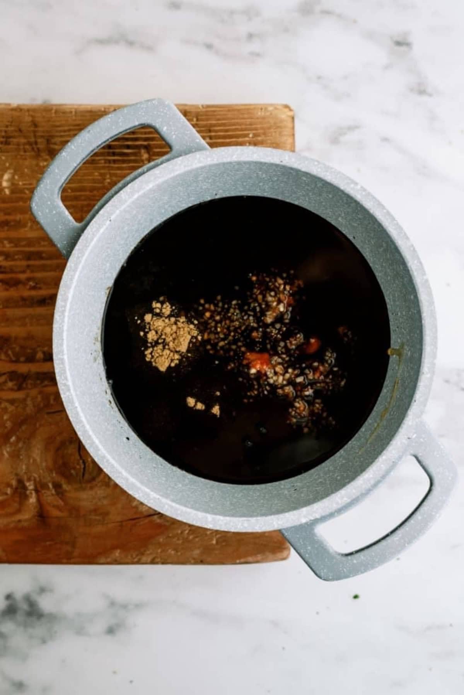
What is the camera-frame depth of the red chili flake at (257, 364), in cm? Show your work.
Opposite edges: (243, 362), (270, 362)
Physical span parallel to the image plane ≈ 2.9 cm
Span in the image = 270 − 243 = 27 px
Focal length ≈ 610 px
Distance = focal length × physical span ÷ span in the image = 610 × 2.9 ÷ 27 = 65.5 cm
